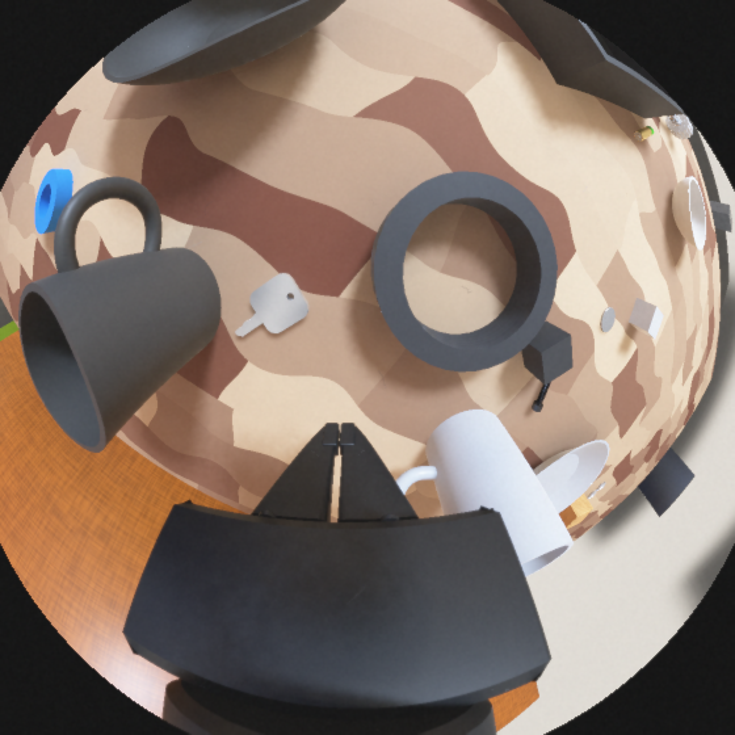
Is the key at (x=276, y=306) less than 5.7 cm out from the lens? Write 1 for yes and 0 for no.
0

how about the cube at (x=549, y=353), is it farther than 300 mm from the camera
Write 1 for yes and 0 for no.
0

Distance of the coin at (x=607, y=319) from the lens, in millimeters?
140 mm

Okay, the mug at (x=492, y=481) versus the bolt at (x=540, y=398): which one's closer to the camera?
the mug

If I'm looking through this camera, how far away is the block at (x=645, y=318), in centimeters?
12.4 cm

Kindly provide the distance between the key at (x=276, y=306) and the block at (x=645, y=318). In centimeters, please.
29.6 cm

